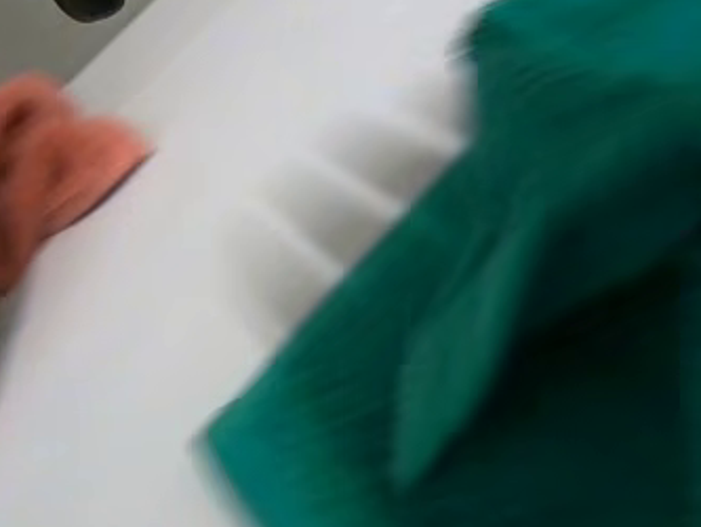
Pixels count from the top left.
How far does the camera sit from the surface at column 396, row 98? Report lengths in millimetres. 267mm
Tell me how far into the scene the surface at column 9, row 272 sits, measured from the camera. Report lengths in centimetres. 37.0cm
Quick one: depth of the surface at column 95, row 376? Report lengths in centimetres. 27.6cm
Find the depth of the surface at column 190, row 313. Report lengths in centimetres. 26.4cm
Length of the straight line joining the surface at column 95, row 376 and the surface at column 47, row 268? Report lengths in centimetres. 10.0cm
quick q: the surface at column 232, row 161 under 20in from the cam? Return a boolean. True
